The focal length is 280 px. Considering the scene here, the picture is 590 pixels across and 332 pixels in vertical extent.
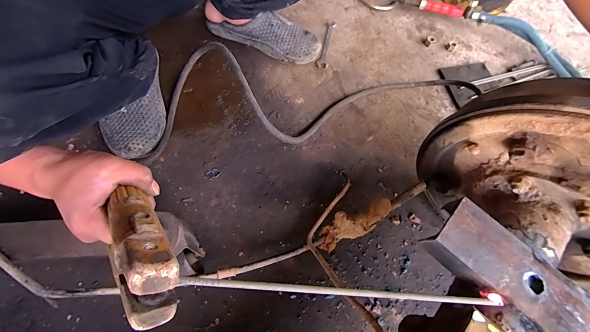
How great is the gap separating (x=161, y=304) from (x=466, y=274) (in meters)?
0.286

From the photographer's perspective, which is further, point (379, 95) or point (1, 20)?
point (379, 95)

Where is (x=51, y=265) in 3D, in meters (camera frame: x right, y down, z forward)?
(-0.366, 0.149, 0.420)

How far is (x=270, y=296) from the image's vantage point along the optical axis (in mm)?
433

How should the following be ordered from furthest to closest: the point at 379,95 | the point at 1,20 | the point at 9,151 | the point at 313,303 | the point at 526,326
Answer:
the point at 379,95, the point at 313,303, the point at 526,326, the point at 9,151, the point at 1,20

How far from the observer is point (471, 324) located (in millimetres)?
256

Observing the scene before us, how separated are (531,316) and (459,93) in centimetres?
49.5

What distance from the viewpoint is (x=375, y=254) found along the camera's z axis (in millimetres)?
475

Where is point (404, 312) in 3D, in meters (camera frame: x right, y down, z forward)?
(0.172, 0.230, 0.440)

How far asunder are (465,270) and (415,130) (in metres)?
0.361

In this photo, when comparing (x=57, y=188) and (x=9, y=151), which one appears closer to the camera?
(x=9, y=151)

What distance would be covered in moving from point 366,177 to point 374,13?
0.461m

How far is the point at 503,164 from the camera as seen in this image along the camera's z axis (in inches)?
13.49

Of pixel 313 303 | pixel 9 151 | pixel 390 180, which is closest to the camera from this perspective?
pixel 9 151

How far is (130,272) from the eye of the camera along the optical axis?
178 mm

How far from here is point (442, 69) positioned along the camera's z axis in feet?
2.151

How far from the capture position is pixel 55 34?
204 mm

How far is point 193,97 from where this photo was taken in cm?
58.1

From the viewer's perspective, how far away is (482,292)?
0.281m

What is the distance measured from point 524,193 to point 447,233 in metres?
0.126

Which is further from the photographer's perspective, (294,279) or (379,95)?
(379,95)

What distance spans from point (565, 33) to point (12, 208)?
4.201ft

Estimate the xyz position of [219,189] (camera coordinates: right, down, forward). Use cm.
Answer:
(-13.6, 4.2, 50.3)
